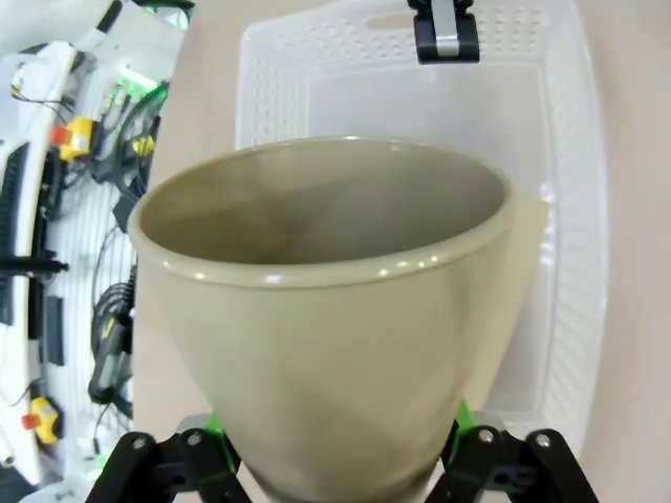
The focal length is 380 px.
range to pixel x=511, y=77 = 25.9 cm
range to pixel x=53, y=425 = 62.4 cm
nearer item, pixel x=108, y=110 vs pixel x=639, y=70 = pixel x=639, y=70
camera depth of pixel x=133, y=65 = 49.9 cm
pixel x=506, y=140 distance from lens = 25.9 cm
depth reading for pixel x=549, y=30 = 18.8 cm
